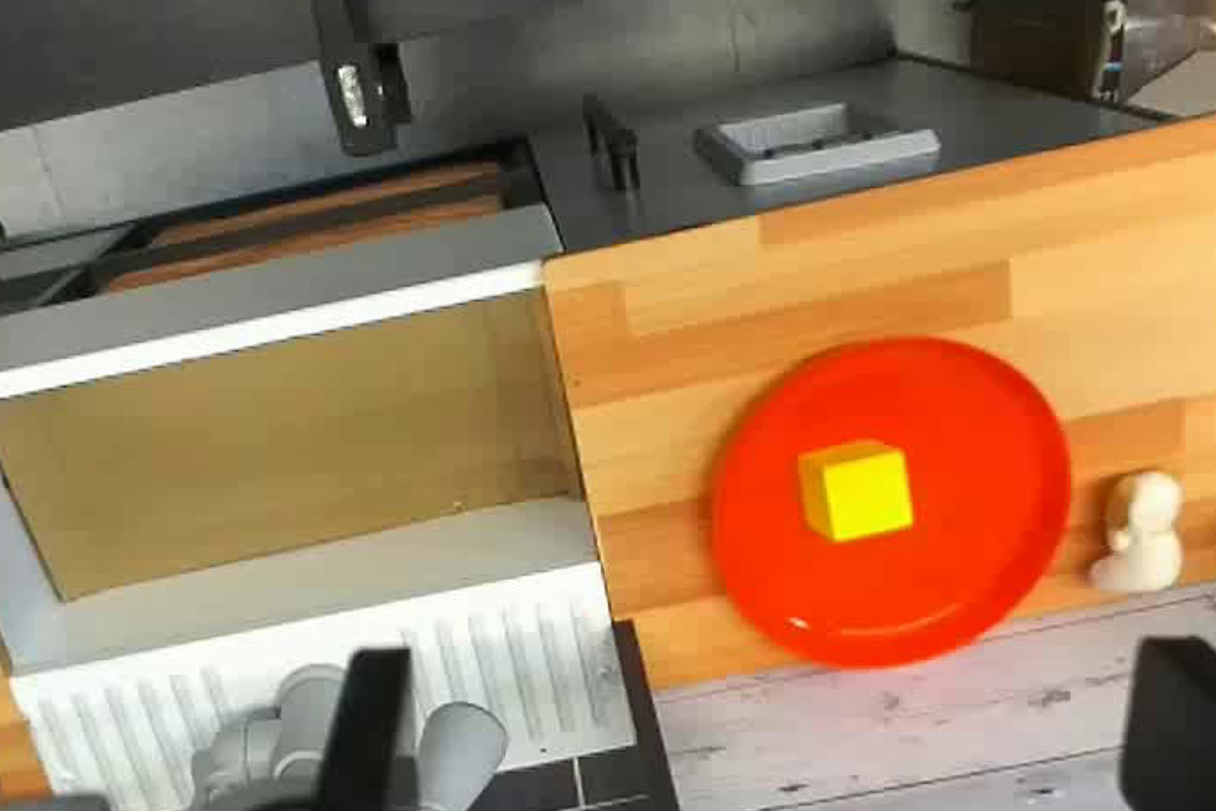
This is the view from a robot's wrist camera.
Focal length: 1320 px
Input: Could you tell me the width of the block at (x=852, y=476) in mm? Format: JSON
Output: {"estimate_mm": 53}
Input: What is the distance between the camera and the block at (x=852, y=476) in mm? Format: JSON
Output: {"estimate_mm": 670}
